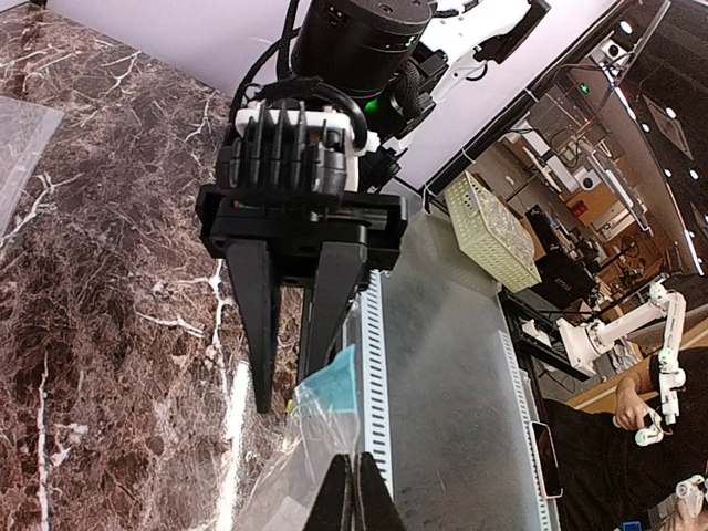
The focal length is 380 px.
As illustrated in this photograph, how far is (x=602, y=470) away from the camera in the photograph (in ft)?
2.33

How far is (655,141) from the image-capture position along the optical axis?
2705 millimetres

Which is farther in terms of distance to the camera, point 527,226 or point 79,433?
point 527,226

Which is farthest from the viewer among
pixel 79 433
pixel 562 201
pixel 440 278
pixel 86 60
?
pixel 562 201

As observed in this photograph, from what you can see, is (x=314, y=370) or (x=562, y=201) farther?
(x=562, y=201)

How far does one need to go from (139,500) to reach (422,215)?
29.47 inches

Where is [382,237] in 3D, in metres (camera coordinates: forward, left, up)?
(0.186, -0.019, 0.015)

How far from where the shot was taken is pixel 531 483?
0.52m

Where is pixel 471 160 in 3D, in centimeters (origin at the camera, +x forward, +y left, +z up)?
(80.2, -28.8, 23.9)

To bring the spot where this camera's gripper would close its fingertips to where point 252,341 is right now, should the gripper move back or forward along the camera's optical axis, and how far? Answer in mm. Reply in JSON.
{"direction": "forward", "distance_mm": 66}

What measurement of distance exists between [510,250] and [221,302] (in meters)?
0.64

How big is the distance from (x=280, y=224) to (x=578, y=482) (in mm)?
945

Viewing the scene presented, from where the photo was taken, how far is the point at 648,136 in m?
2.76

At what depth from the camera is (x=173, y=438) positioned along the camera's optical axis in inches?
10.85

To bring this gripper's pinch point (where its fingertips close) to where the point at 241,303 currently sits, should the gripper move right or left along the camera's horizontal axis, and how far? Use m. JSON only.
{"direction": "left", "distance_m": 0.047}

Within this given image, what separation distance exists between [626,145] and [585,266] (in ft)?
4.34

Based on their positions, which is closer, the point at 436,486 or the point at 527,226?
the point at 436,486

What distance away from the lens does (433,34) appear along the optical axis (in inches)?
10.21

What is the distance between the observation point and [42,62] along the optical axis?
0.39 meters

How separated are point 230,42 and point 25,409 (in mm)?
685

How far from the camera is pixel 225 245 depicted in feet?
0.55

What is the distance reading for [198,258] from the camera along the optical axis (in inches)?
15.87

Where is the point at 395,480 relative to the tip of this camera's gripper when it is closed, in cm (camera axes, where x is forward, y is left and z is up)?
(28.7, -5.6, -18.7)

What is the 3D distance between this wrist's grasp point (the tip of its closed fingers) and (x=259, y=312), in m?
0.09

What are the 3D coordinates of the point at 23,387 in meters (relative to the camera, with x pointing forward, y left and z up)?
(0.214, 0.253, -0.095)

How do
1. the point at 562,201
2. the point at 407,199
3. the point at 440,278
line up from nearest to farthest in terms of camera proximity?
the point at 440,278
the point at 407,199
the point at 562,201

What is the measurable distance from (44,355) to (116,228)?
16.2 cm
